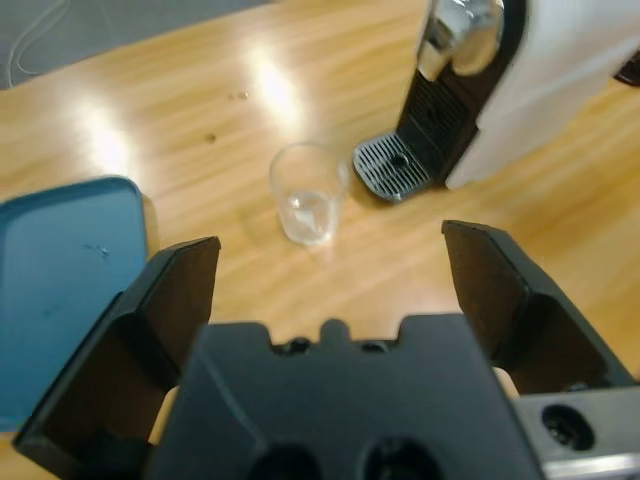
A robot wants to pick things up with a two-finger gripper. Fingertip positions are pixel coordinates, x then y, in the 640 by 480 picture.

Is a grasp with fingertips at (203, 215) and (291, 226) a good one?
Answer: No

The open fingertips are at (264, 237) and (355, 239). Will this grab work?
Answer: No

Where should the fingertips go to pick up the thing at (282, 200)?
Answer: [[264, 191], [355, 193]]

